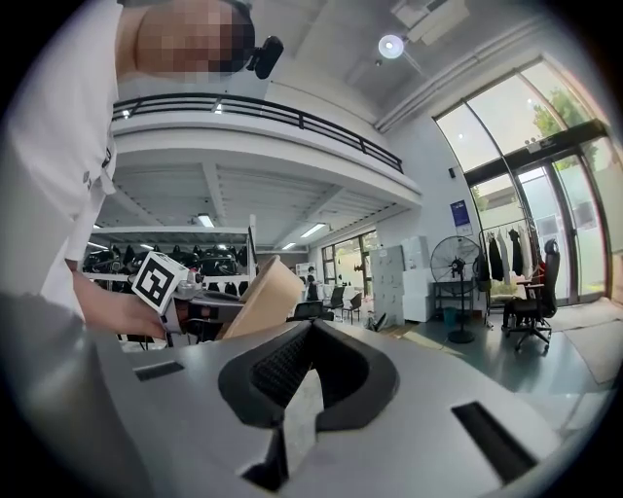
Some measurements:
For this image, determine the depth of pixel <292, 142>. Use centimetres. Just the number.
151.2
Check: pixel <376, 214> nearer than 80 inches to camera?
No
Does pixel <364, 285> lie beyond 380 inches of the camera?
No
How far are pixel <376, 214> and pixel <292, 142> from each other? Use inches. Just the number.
118.8
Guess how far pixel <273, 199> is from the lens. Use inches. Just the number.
108.8
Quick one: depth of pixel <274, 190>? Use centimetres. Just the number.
244.2
